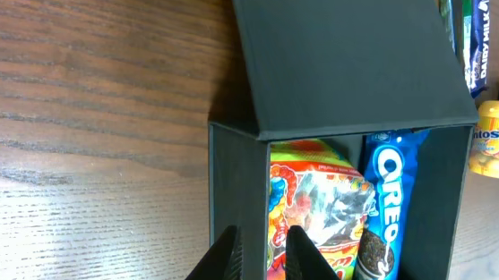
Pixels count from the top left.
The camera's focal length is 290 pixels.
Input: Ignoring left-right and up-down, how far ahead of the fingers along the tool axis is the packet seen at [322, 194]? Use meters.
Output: 0.114 meters
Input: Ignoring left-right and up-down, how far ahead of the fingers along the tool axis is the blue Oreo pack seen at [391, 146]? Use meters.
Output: 0.159 meters
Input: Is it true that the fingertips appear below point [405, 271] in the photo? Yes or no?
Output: no
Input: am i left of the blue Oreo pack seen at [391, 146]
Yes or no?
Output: yes
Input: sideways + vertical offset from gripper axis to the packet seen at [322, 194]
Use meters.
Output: right: 0.048 meters, then down: 0.068 meters
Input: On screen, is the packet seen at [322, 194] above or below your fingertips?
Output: above
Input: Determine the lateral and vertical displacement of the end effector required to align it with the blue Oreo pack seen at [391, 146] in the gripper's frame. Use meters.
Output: right: 0.117 meters, then down: 0.049 meters
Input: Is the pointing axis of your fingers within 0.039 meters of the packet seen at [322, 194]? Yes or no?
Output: no
